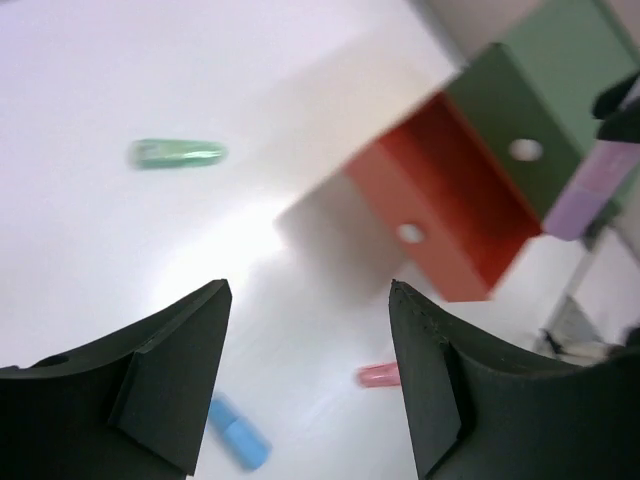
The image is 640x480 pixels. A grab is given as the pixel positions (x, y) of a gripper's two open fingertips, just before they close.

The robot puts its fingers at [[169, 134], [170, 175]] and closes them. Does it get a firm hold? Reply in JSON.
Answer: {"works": true}

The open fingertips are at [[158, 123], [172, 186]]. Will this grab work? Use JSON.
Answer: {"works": true}

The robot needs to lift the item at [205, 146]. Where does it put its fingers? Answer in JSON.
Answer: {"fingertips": [[172, 134], [179, 175]]}

